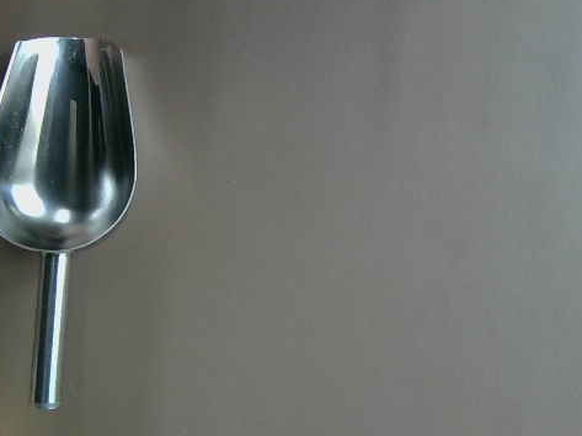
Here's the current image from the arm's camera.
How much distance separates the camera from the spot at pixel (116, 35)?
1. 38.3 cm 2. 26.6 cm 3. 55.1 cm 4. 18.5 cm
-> 1
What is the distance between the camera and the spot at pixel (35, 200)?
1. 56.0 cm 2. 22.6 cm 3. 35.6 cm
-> 3
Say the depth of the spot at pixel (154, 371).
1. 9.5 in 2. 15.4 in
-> 2
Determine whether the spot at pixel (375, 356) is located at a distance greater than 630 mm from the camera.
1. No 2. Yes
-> 1
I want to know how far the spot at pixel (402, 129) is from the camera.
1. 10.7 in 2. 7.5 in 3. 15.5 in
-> 3
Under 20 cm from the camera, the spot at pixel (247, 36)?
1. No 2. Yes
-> 1
